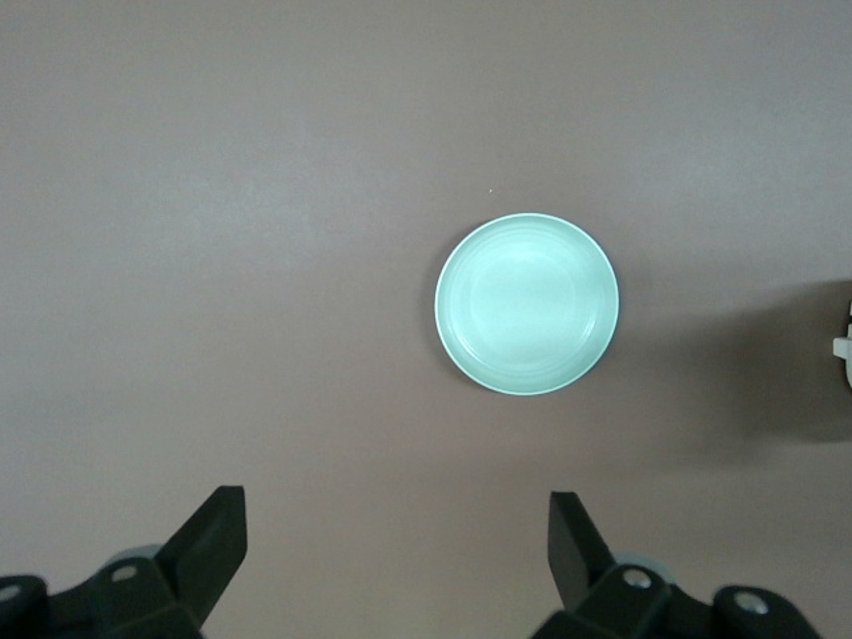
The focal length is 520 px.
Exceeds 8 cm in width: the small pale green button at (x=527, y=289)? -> Yes.
